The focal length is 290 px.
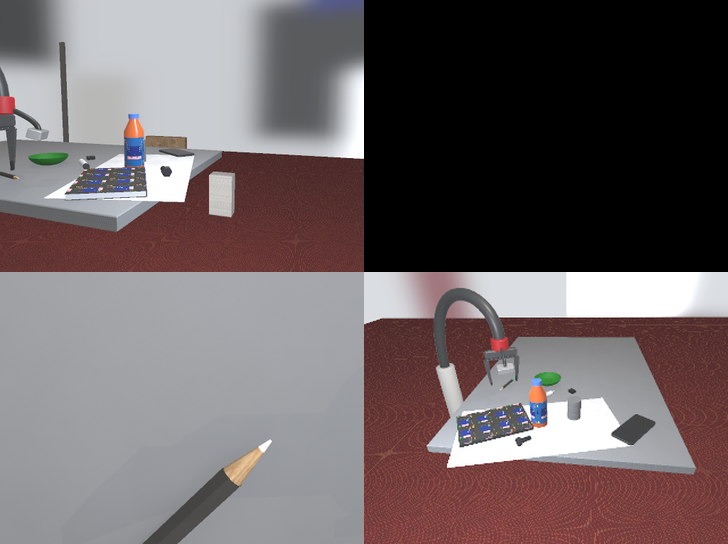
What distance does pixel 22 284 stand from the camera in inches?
3.85

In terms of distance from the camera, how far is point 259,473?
112 millimetres

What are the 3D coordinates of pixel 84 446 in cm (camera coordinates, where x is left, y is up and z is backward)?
(3.7, -1.5, -11.2)

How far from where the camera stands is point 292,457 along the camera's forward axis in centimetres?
10.9

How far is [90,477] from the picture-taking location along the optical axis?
115mm

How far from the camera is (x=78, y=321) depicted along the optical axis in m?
0.100

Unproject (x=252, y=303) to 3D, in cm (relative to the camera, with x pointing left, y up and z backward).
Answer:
(-2.4, 3.5, -9.6)

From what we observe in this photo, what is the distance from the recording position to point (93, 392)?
0.106m

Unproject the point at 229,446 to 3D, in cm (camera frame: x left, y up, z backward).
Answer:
(-1.9, -1.5, -10.9)

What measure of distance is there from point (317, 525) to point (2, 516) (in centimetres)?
13.1

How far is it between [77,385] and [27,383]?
0.69 inches

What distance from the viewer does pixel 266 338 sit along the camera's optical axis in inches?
3.87

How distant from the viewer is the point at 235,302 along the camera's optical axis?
0.314 feet

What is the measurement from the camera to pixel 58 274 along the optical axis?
96 millimetres
